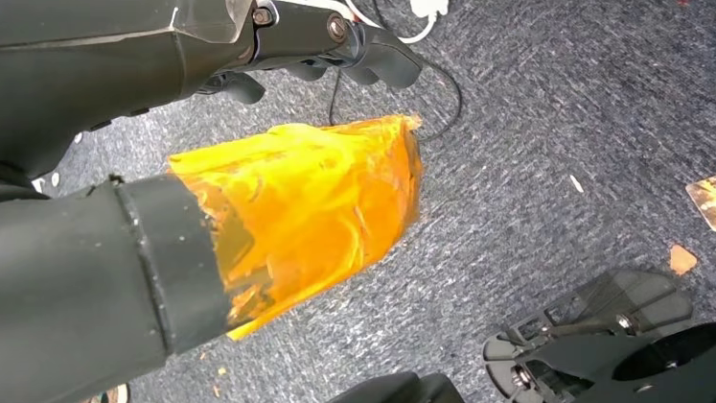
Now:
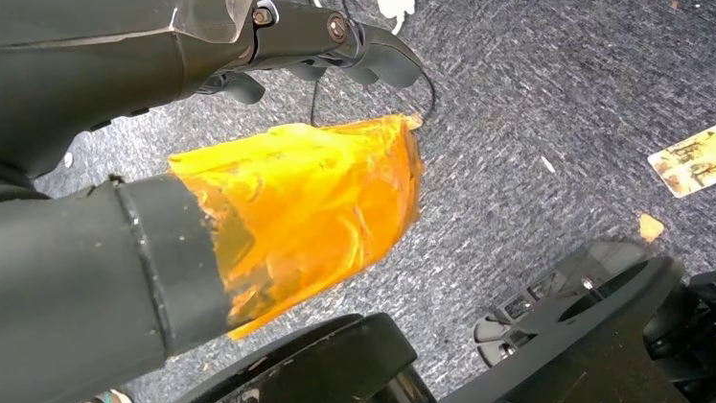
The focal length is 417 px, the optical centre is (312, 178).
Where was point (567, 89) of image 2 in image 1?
[605, 107]
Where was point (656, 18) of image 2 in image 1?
[709, 40]
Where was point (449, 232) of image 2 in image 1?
[465, 244]
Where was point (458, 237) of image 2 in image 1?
[474, 250]
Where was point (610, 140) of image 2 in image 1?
[646, 164]
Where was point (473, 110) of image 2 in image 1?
[502, 121]
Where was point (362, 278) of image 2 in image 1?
[370, 283]
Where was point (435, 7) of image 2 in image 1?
[470, 9]
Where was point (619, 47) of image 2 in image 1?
[665, 67]
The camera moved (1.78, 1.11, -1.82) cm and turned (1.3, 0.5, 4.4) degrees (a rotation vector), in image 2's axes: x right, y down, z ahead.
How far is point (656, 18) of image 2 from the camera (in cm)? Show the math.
Match in image 1: (709, 40)
Lens distortion: small
With the camera's turn undone = (709, 40) rotated by (-1.3, -0.5, -4.4) degrees = (688, 22)
Parallax in x = 688 − 656 = 32 px
Pixels from centre = 688 − 312 = 376 px
Depth = (focal length × move right − pixels from centre × move ahead) / parallax = (417 × 1.78 − 376 × (-1.82)) / 32 = (742.26 − (-684.32)) / 32 = 1426.58 / 32 = 44.6 cm
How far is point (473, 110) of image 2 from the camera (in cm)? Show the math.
Match in image 1: (502, 121)
Lens distortion: small
With the camera's turn undone = (502, 121) rotated by (-1.3, -0.5, -4.4) degrees = (492, 117)
Parallax in x = 492 − 473 = 19 px
Pixels from centre = 492 − 312 = 180 px
Depth = (focal length × move right − pixels from centre × move ahead) / parallax = (417 × 1.78 − 180 × (-1.82)) / 19 = (742.26 − (-327.6)) / 19 = 1069.86 / 19 = 56.3 cm
